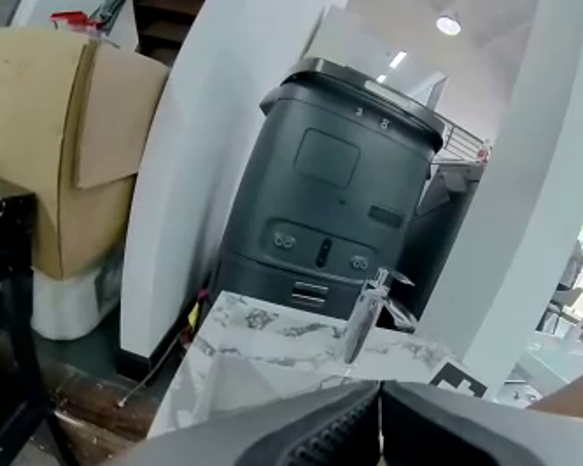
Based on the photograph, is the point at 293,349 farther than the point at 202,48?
No

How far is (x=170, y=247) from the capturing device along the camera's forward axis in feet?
2.50

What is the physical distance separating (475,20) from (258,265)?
6.02 metres

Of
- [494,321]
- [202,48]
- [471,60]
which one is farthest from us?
[471,60]

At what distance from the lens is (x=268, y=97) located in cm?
77.9

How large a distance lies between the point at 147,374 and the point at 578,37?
1.50 meters

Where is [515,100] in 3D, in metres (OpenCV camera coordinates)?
(0.606, -0.407, 0.537)

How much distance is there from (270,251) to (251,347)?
379 mm

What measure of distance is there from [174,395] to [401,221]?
0.71 metres

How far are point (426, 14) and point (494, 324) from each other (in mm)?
5641

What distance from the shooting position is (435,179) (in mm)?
1008

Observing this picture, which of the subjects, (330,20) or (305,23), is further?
(330,20)

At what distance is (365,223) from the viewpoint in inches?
29.06

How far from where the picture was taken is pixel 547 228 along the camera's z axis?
40.5 cm

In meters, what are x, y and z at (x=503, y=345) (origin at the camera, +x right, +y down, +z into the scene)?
(0.498, 0.280, 0.468)

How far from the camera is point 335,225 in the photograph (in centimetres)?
73.3

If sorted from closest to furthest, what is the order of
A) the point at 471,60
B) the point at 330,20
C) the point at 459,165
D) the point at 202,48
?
the point at 202,48
the point at 459,165
the point at 330,20
the point at 471,60

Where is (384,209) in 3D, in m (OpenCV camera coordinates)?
(0.264, -0.072, 0.734)

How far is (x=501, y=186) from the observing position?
1.724ft

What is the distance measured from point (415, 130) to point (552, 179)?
0.41 meters

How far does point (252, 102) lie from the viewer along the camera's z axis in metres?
1.05

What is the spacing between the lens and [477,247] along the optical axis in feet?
1.83

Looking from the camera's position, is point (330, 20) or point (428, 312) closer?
point (428, 312)
